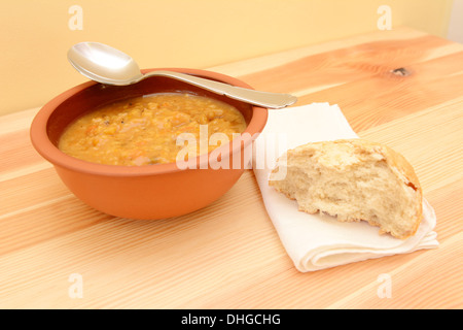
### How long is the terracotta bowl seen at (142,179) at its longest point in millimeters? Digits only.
141

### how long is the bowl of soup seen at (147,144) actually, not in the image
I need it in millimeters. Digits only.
158

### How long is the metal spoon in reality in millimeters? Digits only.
188

